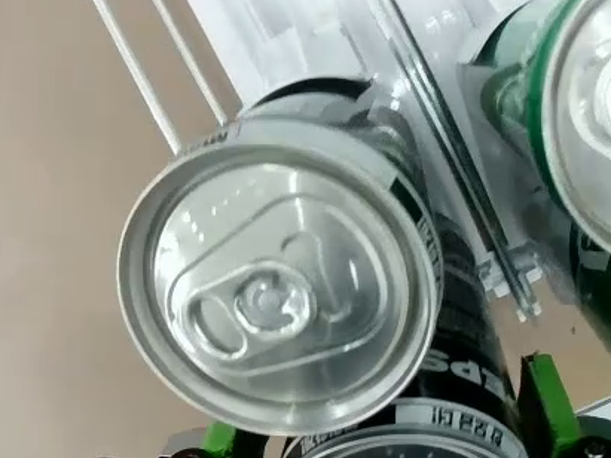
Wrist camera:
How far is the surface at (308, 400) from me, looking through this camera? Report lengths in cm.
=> Depth: 9 cm.
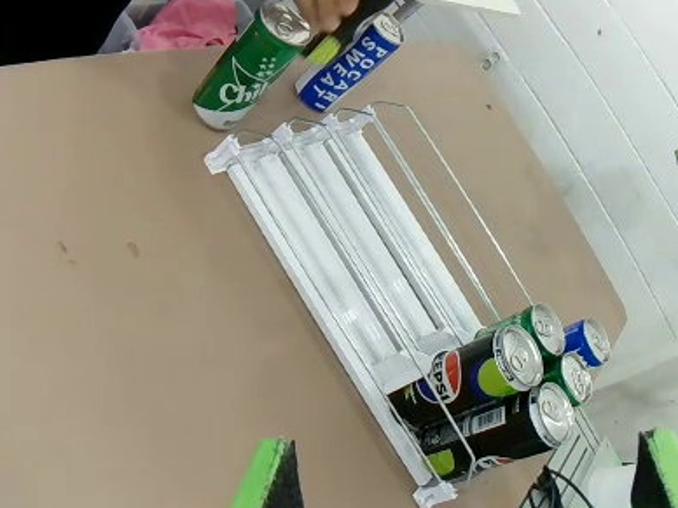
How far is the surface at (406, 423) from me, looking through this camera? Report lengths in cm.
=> Depth: 55 cm.
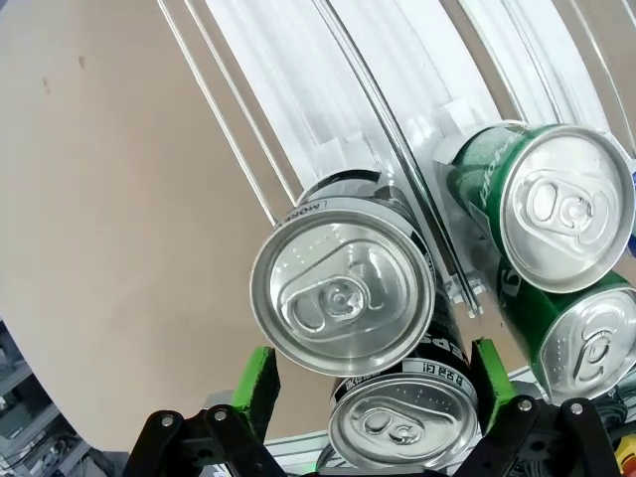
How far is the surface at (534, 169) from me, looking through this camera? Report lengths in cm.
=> Depth: 9 cm.
